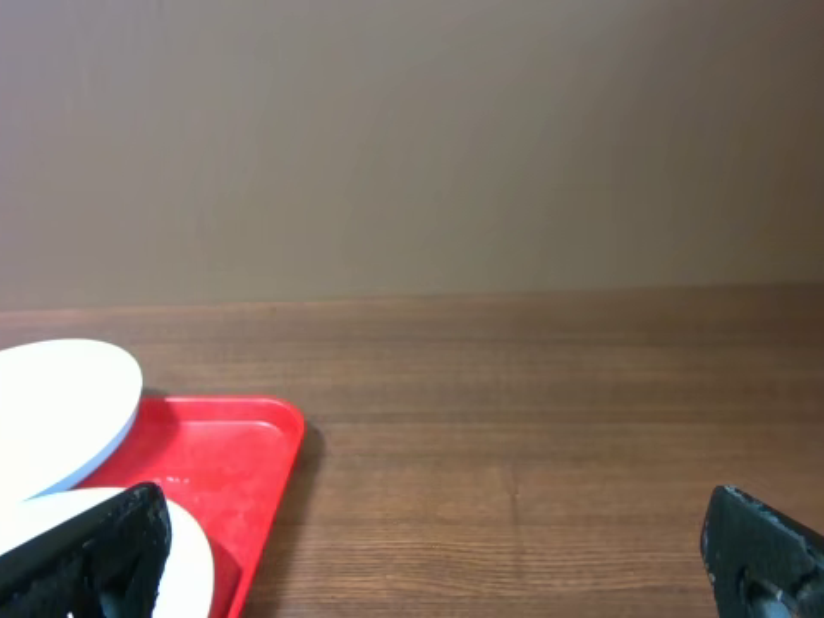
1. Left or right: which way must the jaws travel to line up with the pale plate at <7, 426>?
I'm going with left.
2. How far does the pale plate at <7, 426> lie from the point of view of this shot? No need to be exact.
Maybe 401mm.
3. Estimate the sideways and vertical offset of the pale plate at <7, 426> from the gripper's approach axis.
Move the gripper 313mm to the left and 174mm down.
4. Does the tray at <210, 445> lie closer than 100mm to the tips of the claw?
No.
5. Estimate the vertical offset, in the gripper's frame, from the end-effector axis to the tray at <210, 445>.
The up/down move of the end effector in its own frame that lines it up with the tray at <210, 445> is 184mm down.
